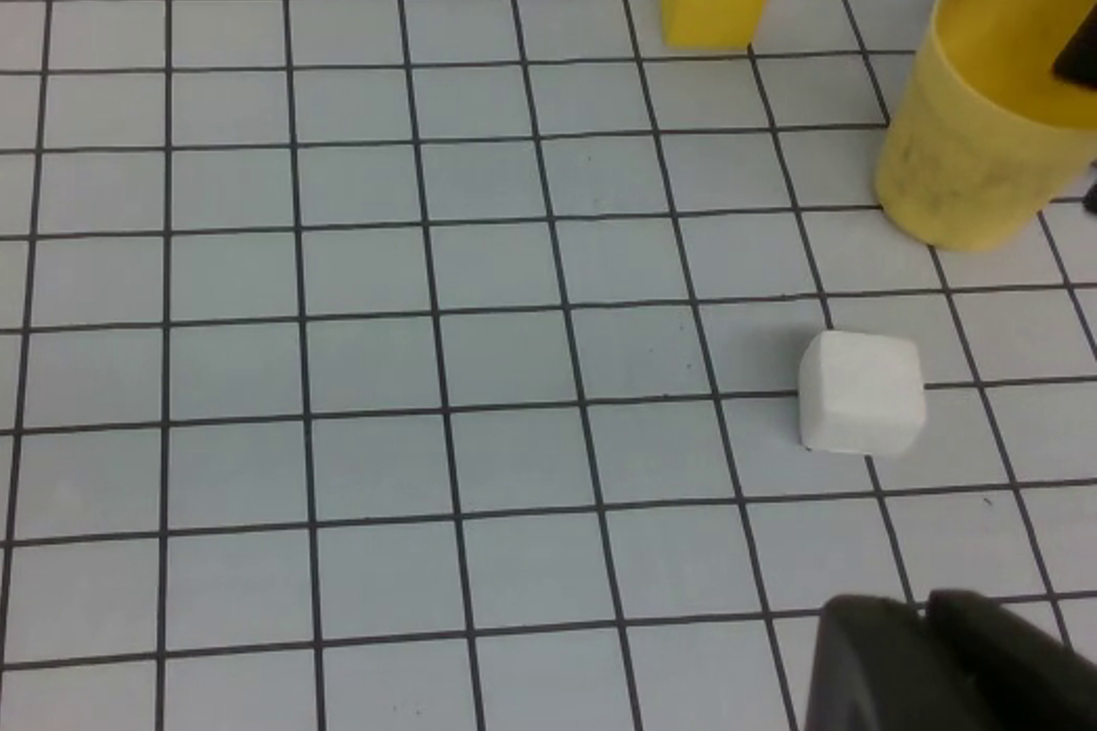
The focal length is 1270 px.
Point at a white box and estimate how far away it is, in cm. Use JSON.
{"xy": [861, 384], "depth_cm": 51.5}
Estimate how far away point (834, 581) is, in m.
0.499
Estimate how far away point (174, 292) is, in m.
0.550
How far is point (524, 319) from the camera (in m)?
0.556
